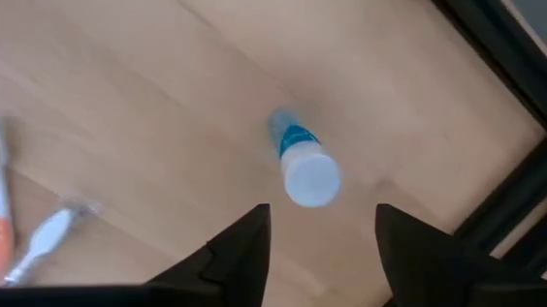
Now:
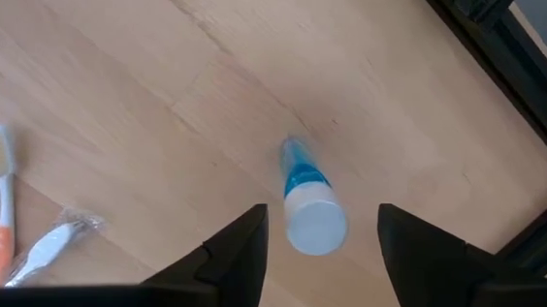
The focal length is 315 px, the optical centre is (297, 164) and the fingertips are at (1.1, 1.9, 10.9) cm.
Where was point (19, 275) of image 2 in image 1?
[23, 263]
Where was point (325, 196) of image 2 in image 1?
[317, 151]
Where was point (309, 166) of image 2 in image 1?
[300, 127]
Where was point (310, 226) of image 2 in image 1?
[306, 179]
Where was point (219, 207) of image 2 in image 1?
[216, 183]
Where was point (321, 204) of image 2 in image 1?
[315, 158]
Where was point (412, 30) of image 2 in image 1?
out of view
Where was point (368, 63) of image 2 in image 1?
[347, 31]
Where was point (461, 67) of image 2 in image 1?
[437, 30]
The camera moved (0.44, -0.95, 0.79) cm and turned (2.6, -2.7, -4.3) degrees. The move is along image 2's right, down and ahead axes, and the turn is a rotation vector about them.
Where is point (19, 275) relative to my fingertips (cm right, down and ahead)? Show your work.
Match in image 1: (23, 263)
Lens distortion: small, but the point shifts too little to triangulate reliably
Estimated depth: about 19.0 cm
Right of the camera: about -16.9 cm
Down from the camera: about 6.8 cm
From the fingertips = (right, down, depth) - fingertips = (-16.9, 6.8, 19.0) - (1.1, 1.9, 10.9) = (-18.0, 4.9, 8.1) cm
Is that point where the fingertips would close? no
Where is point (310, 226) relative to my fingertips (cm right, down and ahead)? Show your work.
Match in image 1: (306, 179)
Lens distortion: small
With the camera's turn undone = (306, 179) rotated by (-2.6, 2.7, 4.3) degrees = (319, 195)
Shift in y = 195 - 226 = -31 px
Pixels from centre = 195 - 164 = 31 px
Depth = (focal length * move down - pixels from centre * move ahead) / shift = (315 * (-0.95) - 31 * 0.79) / (-31) = (-299.25 - 24.49) / (-31) = -323.74 / (-31) = 10.4 cm
Right of the camera = (x - centre x) * depth / focal length = (310 - 297) * 10.4 / 315 = 0.4 cm
Down from the camera = (y - centre y) * depth / focal length = (226 - 164) * 10.4 / 315 = 2.0 cm
From the fingertips = (right, down, depth) - fingertips = (0.4, 2.0, 10.4) - (1.1, 1.9, 10.9) = (-0.7, 0.1, -0.5) cm
Is that point where the fingertips would close? yes
